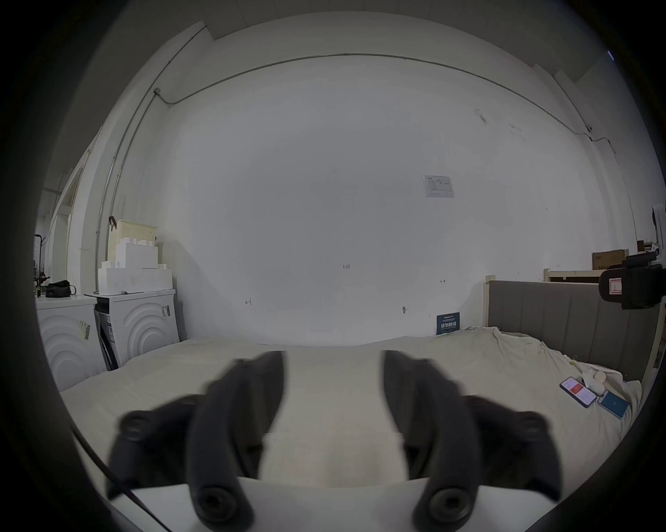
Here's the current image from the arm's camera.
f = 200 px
Pixel (369, 254) is at a depth of 1151 millimeters.
As the crow flies, pixel (224, 119) to pixel (186, 194) is 776 millimeters.
Pixel (224, 119) sits 1275 millimeters from the camera.
Pixel (186, 194) appears at a camera distance of 1264 millimeters.
From the viewpoint of this photo, pixel (407, 263) is 1135 millimeters away.
